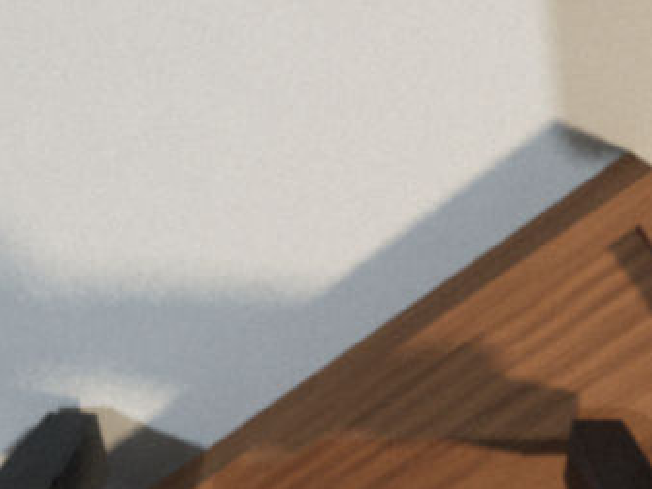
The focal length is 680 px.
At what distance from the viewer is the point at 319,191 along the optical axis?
0.416ft

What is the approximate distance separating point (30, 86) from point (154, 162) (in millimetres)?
23

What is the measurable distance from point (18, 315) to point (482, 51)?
0.100 m

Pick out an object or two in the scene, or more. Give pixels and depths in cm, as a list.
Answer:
- tray (478, 453): 14.4 cm

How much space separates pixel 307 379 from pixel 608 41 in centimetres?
8.5

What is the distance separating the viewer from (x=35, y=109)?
12.3 cm

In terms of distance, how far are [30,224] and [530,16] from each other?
9.6 cm

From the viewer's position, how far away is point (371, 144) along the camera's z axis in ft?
0.404

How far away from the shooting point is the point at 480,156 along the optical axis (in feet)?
0.404

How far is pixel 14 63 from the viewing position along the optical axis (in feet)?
0.396

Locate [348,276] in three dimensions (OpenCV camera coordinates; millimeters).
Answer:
(4, 6, 133)

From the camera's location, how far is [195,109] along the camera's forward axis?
12.2 centimetres

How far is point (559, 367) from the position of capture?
135mm

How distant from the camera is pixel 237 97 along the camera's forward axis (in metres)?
0.121

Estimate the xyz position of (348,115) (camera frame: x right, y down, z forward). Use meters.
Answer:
(0.004, -0.023, 0.122)
